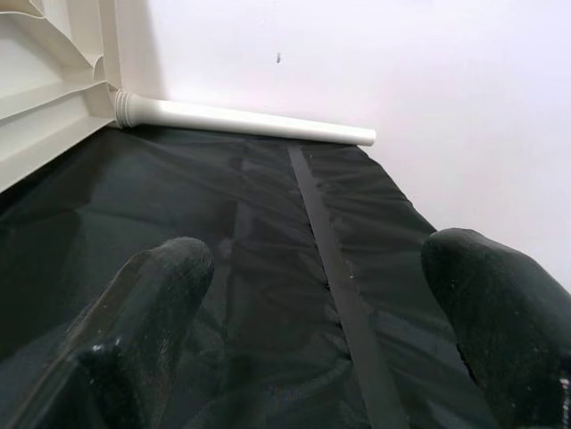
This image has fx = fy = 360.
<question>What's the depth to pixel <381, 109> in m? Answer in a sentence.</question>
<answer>The distance from the camera to pixel <381, 109> is 0.557m.</answer>
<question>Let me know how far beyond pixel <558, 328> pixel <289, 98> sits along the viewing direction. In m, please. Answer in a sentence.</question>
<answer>Along the optical axis, pixel <289, 98> is offset behind pixel <558, 328> by 0.488m.</answer>
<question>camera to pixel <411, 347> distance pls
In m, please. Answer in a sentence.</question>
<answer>Pixel <411, 347> has a depth from the camera of 0.188m.</answer>
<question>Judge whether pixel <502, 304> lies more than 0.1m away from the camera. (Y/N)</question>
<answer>N</answer>
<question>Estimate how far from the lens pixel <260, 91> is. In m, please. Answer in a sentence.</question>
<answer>The depth of pixel <260, 91> is 0.538m.</answer>
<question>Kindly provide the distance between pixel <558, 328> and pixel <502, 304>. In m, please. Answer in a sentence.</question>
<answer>The direct distance between pixel <558, 328> and pixel <502, 304> works out to 0.011m.</answer>
